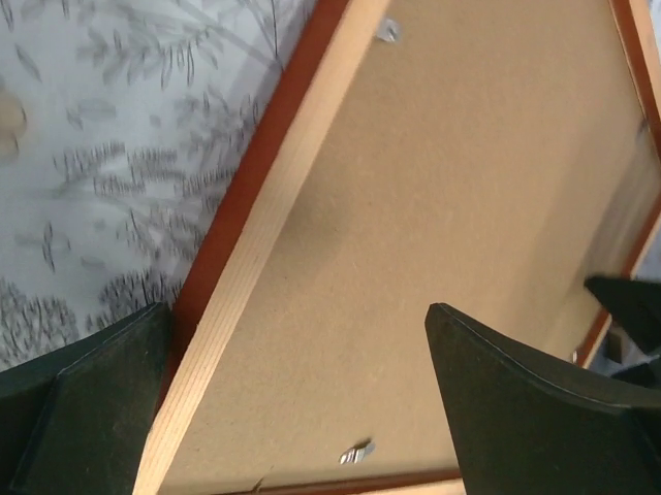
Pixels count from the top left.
Point (341, 459) and point (237, 271) differ in depth, and the closer of them is point (237, 271).
The segment joining point (341, 459) and point (628, 71) has a length of 316mm.
The distance from the camera to point (37, 258) is 118mm.
Measured from the camera, point (326, 39) is 145mm away.
